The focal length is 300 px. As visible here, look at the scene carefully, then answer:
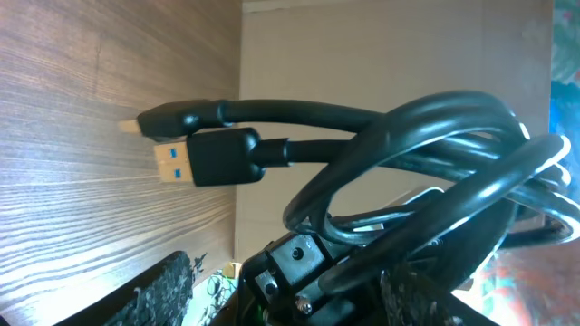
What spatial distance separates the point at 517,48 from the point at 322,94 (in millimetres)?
486

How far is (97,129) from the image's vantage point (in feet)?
1.445

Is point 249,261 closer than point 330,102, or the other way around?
point 249,261

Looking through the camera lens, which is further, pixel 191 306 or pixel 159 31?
pixel 191 306

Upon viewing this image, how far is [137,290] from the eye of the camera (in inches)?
2.57

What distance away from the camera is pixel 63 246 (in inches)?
15.73

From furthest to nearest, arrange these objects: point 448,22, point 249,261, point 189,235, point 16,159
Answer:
1. point 448,22
2. point 189,235
3. point 16,159
4. point 249,261

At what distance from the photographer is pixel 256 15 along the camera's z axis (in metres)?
0.871

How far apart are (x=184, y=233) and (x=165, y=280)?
0.633m

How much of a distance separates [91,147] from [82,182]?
5.3 centimetres

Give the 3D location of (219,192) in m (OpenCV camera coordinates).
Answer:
(-0.193, 0.078, 0.802)

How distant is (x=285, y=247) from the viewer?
0.550 feet

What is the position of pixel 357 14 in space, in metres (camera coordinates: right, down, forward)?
(0.182, -0.407, 0.793)

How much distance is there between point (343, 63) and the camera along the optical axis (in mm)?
810

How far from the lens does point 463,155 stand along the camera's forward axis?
89mm

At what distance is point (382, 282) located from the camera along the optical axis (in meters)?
0.097

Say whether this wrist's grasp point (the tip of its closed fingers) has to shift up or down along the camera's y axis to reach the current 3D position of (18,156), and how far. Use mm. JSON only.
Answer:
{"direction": "up", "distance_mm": 43}

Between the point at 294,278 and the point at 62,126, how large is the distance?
40.1 cm

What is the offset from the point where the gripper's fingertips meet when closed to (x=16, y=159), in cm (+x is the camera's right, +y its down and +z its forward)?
(-32.1, -3.8, 24.6)

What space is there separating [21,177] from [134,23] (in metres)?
0.301

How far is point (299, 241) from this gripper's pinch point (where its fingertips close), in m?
0.074

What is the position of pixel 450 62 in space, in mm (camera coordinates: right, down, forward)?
(409, -259, 742)

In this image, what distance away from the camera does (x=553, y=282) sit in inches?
76.88

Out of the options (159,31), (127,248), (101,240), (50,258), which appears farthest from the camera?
(159,31)

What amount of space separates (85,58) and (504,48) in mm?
878

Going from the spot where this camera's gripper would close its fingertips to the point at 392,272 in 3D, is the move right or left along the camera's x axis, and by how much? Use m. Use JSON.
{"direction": "right", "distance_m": 0.032}

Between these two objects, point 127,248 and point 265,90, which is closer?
point 127,248
